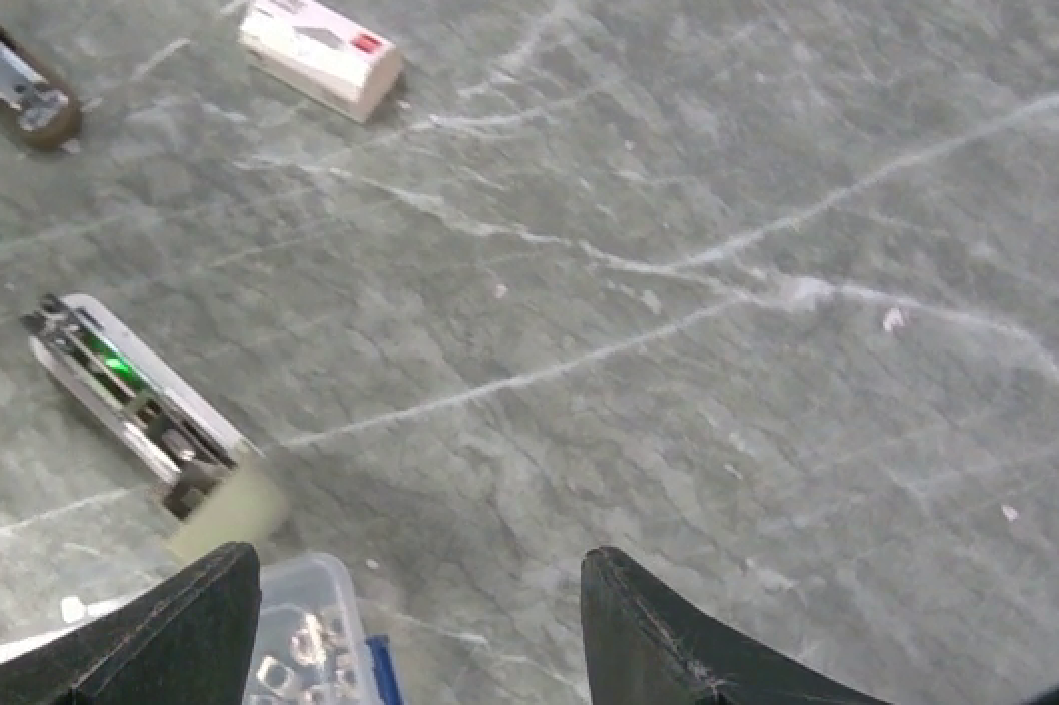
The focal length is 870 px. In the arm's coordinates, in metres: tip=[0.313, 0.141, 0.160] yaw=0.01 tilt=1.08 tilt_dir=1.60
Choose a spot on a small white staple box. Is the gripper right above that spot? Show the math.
Small white staple box: at (309, 45)
Where the gripper would land: (456, 604)
Error right in the picture ~ -0.052 m
Error up in the picture ~ 0.200 m
Picture right, in the arm's axes = (cos(yaw), sin(yaw)) = (cos(0.01), sin(0.01)) = (1.000, 0.010)
Picture up, in the arm's axes = (-sin(yaw), cos(yaw)) = (-0.010, 1.000)
Move = error right * picture right + error up * picture up = -0.052 * (1.000, 0.010) + 0.200 * (-0.010, 1.000) = (-0.054, 0.199) m
New position = tip + move = (0.313, 0.141) + (-0.054, 0.199) = (0.259, 0.340) m
Length of the move = sqrt((-0.054)**2 + 0.199**2) = 0.206 m
Lined up (within 0.02 m)? 0.206 >= 0.02, so no
